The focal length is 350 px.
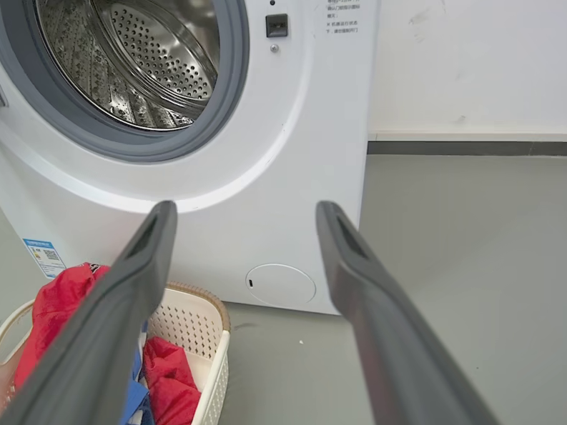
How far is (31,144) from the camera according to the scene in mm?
497

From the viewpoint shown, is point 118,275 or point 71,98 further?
point 71,98

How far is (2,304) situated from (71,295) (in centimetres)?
35.2

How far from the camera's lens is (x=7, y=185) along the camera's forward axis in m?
0.537

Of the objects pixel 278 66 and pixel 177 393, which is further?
pixel 177 393

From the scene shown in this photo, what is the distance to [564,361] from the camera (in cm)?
58.0

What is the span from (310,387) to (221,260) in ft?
0.777

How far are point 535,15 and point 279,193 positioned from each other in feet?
2.572

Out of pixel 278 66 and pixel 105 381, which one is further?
pixel 278 66

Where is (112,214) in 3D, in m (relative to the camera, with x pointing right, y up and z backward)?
(-0.275, -0.004, -0.541)

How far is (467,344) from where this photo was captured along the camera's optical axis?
0.609m

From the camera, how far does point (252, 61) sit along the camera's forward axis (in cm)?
38.3

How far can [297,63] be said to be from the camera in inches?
14.80

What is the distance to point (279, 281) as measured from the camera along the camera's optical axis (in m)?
0.585

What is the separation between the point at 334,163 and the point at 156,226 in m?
0.352

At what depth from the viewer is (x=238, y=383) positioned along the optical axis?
0.567 m

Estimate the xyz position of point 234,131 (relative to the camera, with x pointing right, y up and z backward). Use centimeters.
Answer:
(-6.2, 10.4, -44.0)

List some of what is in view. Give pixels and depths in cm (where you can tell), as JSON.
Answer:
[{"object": "white washing machine", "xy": [249, 173], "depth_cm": 46.7}, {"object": "basket", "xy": [214, 345]}, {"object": "white wall", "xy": [500, 31], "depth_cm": 84.1}]
